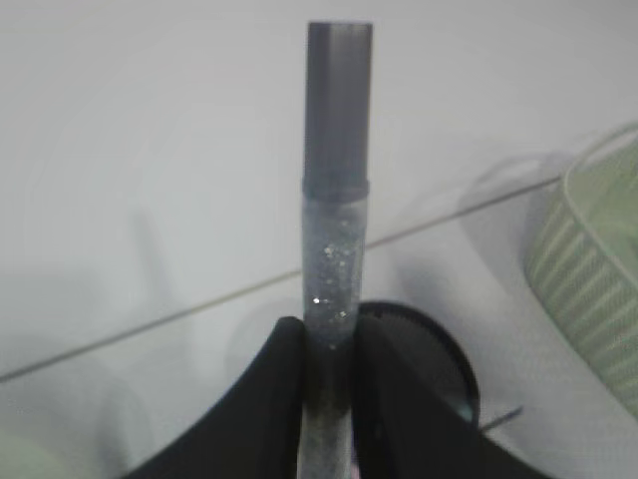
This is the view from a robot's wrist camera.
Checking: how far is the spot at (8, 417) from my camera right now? 27.9cm
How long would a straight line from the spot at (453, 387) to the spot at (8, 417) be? 24.5cm
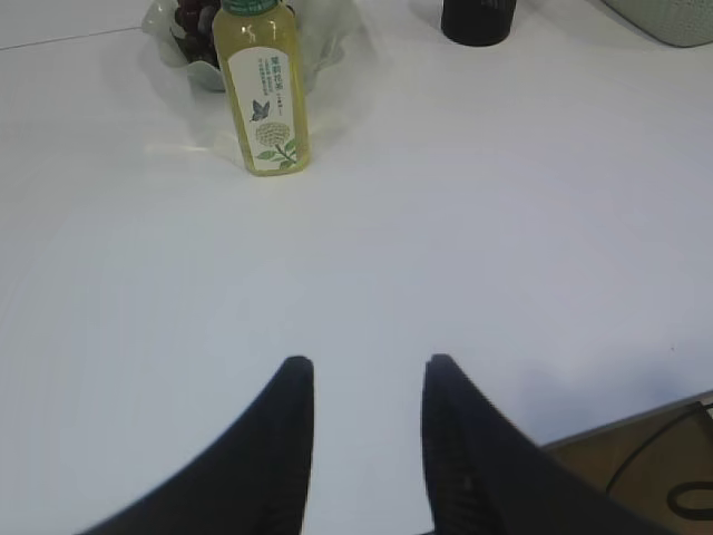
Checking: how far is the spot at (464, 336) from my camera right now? 39.0cm
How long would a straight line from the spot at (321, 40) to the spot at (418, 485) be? 47.3cm
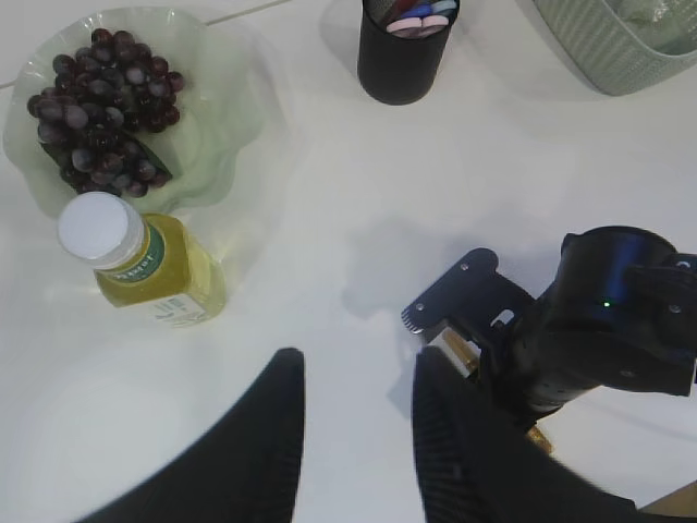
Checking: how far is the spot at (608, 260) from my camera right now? 25.5cm
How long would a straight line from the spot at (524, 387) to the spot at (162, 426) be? 29.7cm
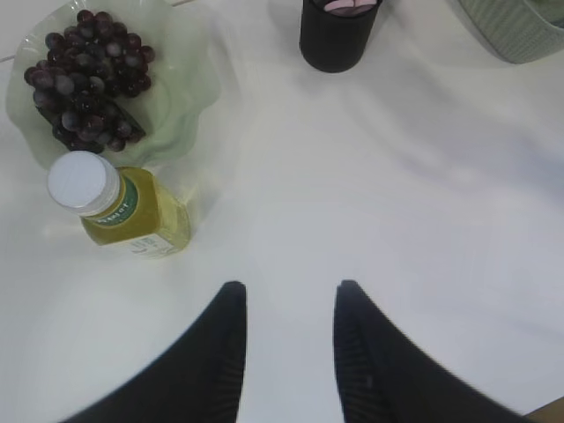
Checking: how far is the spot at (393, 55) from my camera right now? 52.8cm
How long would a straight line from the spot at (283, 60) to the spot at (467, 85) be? 22.1cm
